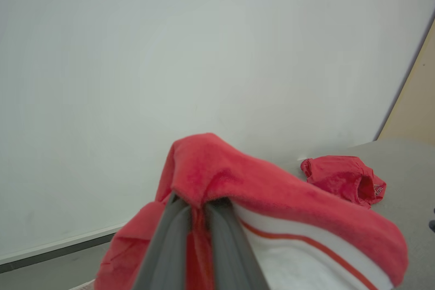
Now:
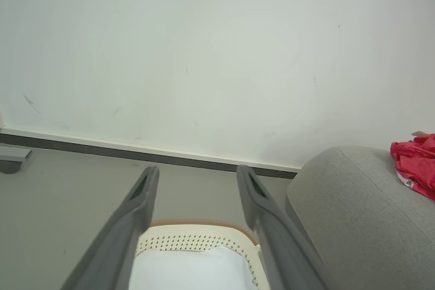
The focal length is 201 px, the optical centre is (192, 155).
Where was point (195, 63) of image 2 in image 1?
[101, 143]
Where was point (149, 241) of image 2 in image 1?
out of view
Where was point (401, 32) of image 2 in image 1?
[274, 60]
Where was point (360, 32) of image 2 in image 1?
[241, 70]
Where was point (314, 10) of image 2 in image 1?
[195, 66]
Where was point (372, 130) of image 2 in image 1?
[284, 137]
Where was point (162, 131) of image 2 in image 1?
[92, 214]
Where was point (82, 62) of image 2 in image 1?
out of view
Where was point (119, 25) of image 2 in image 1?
out of view
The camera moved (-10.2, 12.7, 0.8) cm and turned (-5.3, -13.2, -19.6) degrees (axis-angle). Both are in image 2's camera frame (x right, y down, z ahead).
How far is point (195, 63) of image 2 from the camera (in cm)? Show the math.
Same point in image 1: (101, 143)
Lens distortion: small
Without the rotation = (101, 143) rotated by (5.3, 13.2, 19.6) degrees = (162, 105)
Disparity in y = 105 - 63 = 42 px
Pixels from centre = 105 - 155 = -50 px
Depth = (focal length * move down - pixels from centre * move ahead) / disparity = (201 * 12.7 - (-50) * 0.8) / 42 = (2552.7 - (-40)) / 42 = 2592.7 / 42 = 61.7 cm
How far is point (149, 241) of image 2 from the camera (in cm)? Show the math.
Same point in image 1: out of view, so can't triangulate
Estimated depth ~ 45.7 cm
